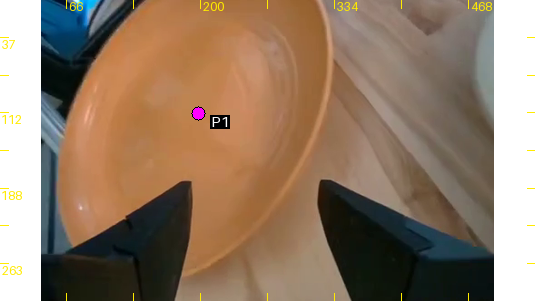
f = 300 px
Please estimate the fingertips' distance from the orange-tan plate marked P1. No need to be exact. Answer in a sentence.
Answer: Measured from the fingertips, the orange-tan plate marked P1 is 14 cm away.
